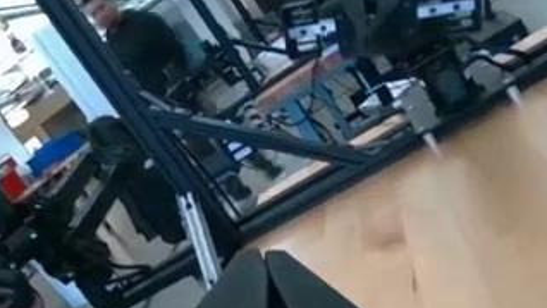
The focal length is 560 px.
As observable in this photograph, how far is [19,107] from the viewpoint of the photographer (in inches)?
198.73

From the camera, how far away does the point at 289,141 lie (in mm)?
760

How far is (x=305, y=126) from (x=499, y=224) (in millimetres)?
1579

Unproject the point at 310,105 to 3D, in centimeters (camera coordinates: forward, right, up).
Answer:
(208.1, 12.8, 17.4)

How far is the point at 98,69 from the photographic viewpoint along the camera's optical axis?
74.5 cm

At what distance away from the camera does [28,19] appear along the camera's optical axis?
16.805 ft

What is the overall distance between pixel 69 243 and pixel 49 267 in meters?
0.052

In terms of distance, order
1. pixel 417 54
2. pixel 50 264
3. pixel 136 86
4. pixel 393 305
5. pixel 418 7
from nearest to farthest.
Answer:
1. pixel 393 305
2. pixel 418 7
3. pixel 417 54
4. pixel 136 86
5. pixel 50 264

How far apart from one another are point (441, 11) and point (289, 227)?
352mm

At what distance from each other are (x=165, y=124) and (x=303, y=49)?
266mm

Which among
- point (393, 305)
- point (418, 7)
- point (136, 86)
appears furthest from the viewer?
point (136, 86)

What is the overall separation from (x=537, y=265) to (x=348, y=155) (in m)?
0.361

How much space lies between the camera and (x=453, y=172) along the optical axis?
621mm

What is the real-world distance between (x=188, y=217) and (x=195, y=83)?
160.4cm

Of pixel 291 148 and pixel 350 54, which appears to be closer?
pixel 350 54

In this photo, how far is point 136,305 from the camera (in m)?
0.871

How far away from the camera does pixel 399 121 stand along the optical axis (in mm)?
854

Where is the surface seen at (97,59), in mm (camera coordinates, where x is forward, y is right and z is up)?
(741, -239, 128)

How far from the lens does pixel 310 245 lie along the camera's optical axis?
2.202 ft

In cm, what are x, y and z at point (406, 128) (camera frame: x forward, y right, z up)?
(76.9, 17.4, 3.3)

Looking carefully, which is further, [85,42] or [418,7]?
[85,42]

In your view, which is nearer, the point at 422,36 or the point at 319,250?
the point at 422,36

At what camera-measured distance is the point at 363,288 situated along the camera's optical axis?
0.519 metres
